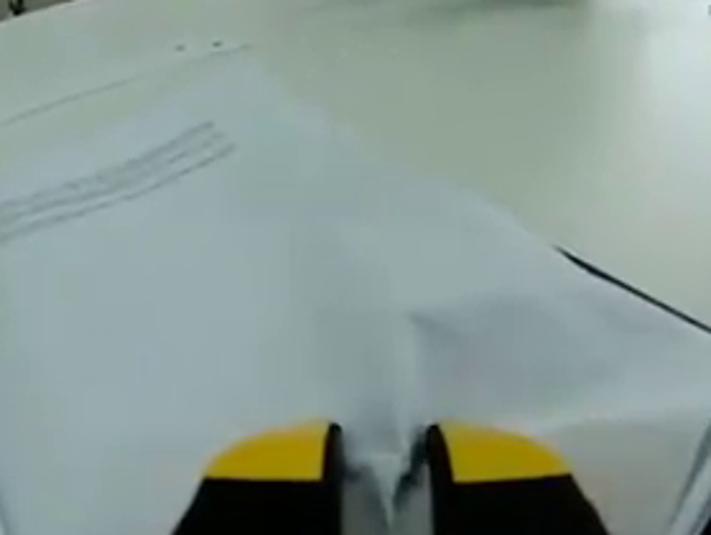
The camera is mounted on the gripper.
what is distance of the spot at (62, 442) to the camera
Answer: 12cm.
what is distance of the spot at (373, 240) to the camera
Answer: 19cm.
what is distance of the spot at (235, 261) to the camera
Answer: 18cm.
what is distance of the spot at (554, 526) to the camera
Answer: 7cm.
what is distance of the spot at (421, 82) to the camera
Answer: 34cm.
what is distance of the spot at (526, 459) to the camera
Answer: 9cm.
